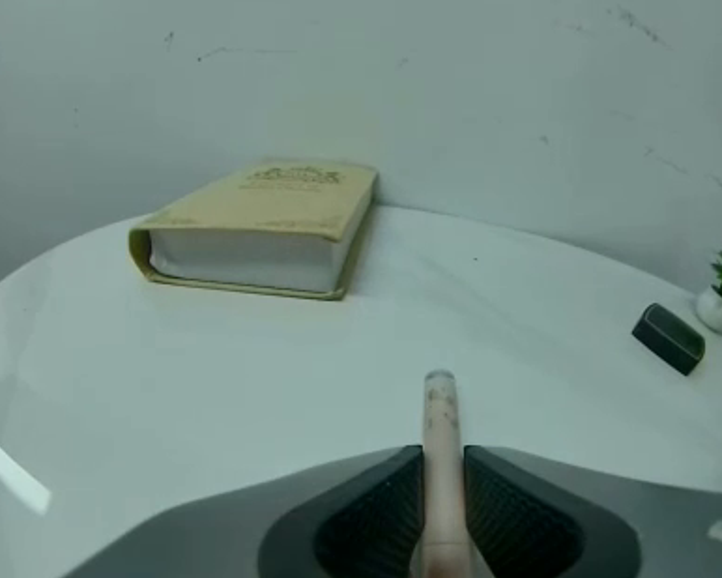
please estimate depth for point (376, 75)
Approximately 29.3 cm
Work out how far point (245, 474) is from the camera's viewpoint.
Approximately 10.4 cm
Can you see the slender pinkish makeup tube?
Yes
